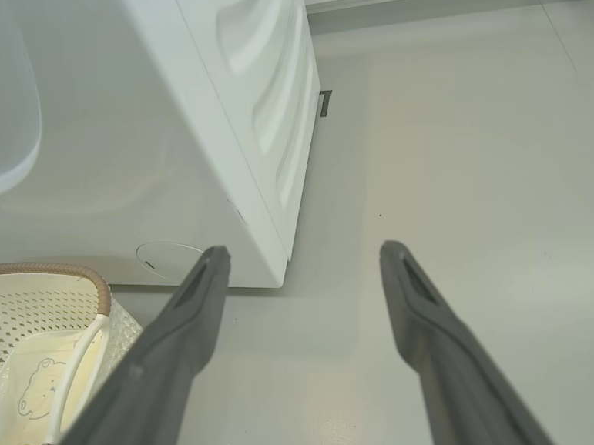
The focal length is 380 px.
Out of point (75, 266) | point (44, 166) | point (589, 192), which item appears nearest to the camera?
point (44, 166)

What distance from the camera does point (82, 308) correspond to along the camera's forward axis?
0.469 meters

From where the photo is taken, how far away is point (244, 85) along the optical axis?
1.143 feet

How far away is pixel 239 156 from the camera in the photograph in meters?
0.340

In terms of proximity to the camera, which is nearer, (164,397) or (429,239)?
(164,397)

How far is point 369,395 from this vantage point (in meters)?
0.406

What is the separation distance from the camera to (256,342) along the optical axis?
1.535ft

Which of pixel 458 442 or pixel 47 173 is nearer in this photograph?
pixel 458 442

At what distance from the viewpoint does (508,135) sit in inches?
21.61

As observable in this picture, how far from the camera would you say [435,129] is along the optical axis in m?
0.586

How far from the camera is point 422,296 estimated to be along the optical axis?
0.088 metres

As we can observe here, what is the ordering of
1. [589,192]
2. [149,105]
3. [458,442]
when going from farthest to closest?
[589,192] → [149,105] → [458,442]

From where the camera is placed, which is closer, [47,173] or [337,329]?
[47,173]

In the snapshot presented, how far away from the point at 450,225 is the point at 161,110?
38.2 cm

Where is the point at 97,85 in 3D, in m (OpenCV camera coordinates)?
(-0.130, -0.089, 0.244)

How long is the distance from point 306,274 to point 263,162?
0.173 meters

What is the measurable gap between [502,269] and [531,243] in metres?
0.051

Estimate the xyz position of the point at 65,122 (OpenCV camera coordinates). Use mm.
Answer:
(-169, -73, 276)

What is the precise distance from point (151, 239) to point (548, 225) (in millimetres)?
469

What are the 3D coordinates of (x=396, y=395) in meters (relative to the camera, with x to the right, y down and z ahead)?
(0.103, 0.180, 0.399)

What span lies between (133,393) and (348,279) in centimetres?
43.0

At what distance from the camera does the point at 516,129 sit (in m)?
0.552

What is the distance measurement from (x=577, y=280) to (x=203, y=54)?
1.481 feet
